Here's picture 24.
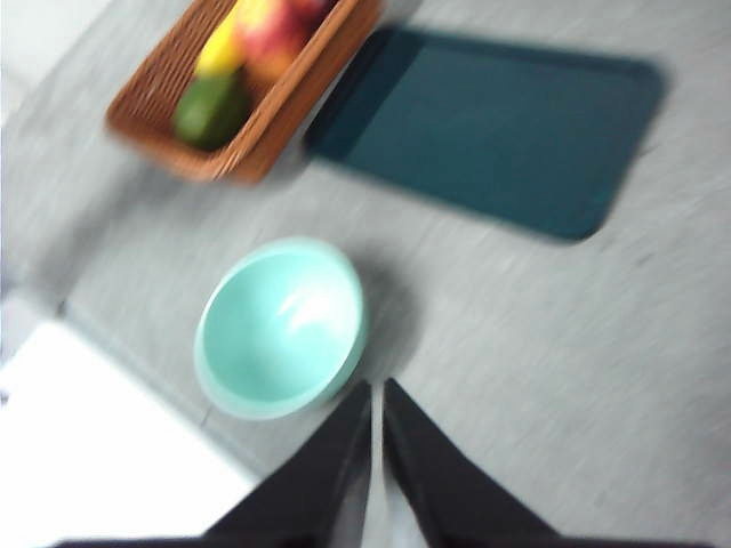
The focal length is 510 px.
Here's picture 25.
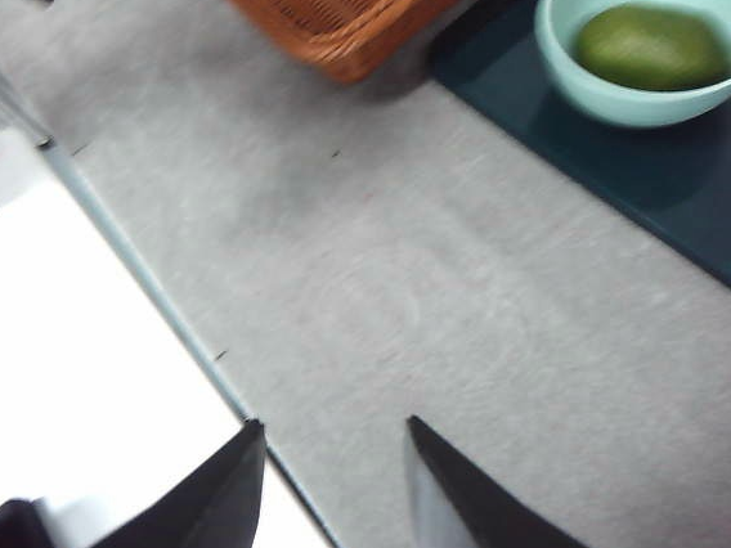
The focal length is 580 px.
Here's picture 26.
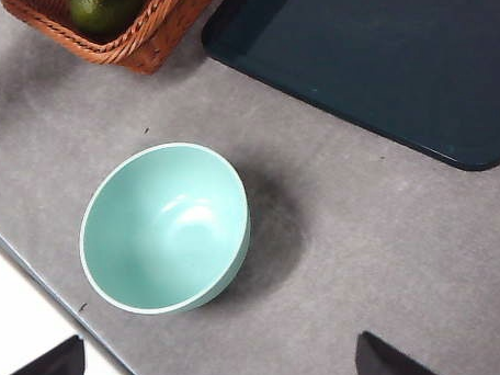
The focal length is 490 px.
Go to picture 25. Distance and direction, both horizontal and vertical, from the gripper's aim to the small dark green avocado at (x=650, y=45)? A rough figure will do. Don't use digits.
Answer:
right seven inches; up three inches
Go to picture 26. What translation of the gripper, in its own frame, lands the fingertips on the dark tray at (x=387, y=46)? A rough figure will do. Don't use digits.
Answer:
right five inches; up three inches; forward twelve inches
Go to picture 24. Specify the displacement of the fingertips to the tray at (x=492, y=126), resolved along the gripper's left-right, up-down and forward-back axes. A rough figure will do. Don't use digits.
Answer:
right four inches; up one inch; forward thirteen inches
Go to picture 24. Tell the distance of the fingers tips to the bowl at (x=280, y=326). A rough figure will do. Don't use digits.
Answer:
eleven inches
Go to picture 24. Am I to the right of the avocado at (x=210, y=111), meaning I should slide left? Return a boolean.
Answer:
true
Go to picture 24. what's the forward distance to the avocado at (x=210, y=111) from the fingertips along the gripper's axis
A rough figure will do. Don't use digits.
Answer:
sixteen inches
